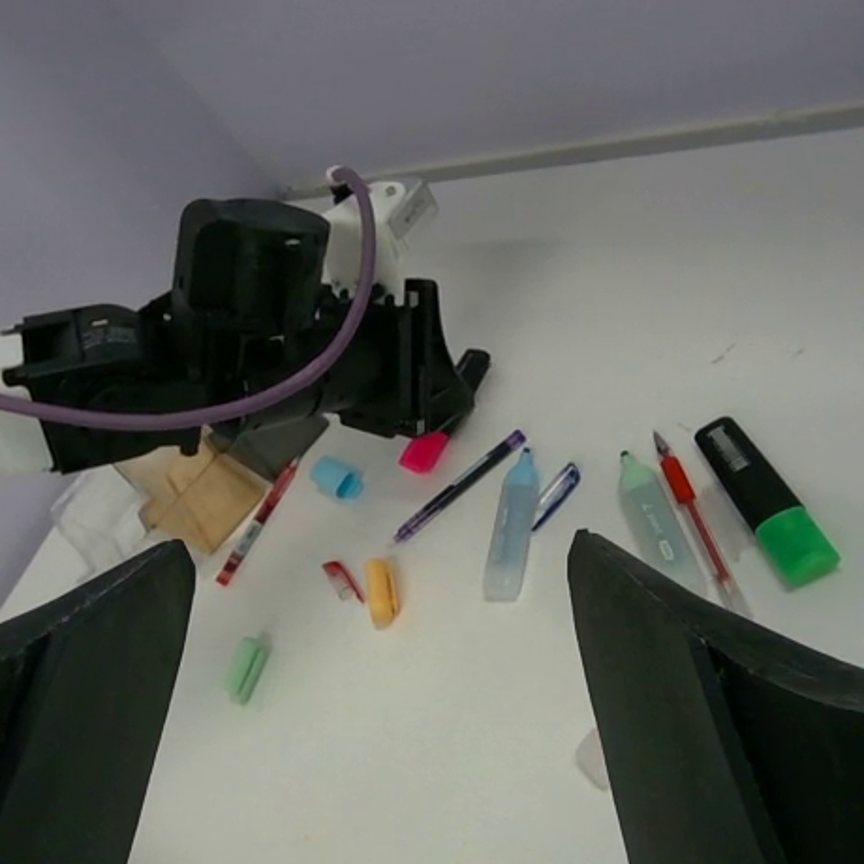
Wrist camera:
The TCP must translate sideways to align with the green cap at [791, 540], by 191 mm to the right.
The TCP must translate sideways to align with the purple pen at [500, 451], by 70 mm to the right.
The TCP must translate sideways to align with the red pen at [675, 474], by 158 mm to the right.
